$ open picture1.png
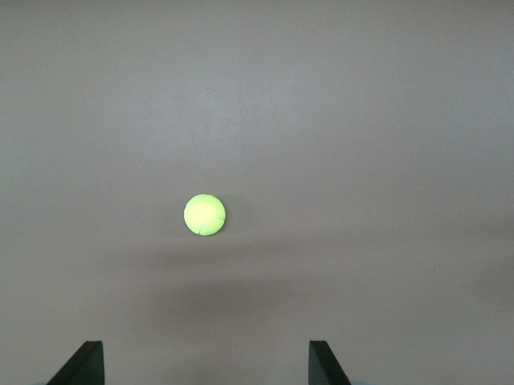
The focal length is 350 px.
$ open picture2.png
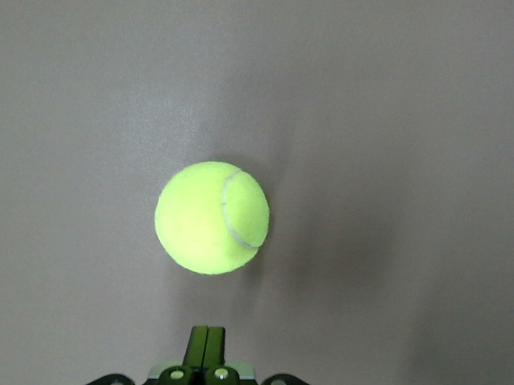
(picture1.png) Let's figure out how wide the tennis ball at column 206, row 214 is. Approx. 6.7 cm.
